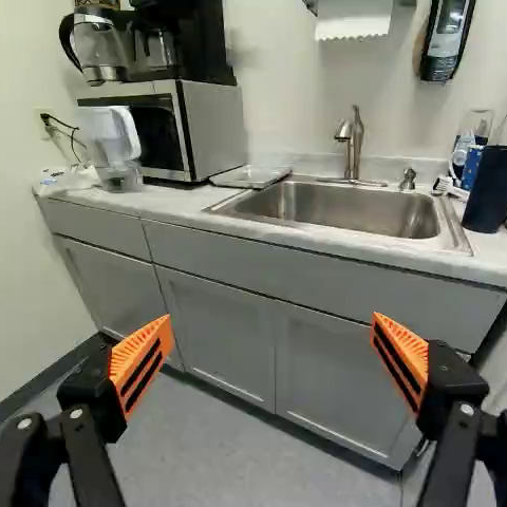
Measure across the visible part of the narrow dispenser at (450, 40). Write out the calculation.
True size: about 10.4 cm
Edge pixels: (425, 36), (465, 43)
Size in the image = sqrt((465 - 425)^2 + (43 - 36)^2) = 41 px
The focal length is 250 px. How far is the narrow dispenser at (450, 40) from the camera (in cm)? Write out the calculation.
Distance from the camera = focal length * true size / size in the image = 250 * 10.4 / 41 = 63.4 cm
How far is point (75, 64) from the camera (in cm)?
82.7
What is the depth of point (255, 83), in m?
0.969
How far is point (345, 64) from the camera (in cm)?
83.4
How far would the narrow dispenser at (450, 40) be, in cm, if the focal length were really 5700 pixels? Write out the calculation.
Distance from the camera = focal length * true size / size in the image = 5700 * 10.4 / 41 = 1445.9 cm
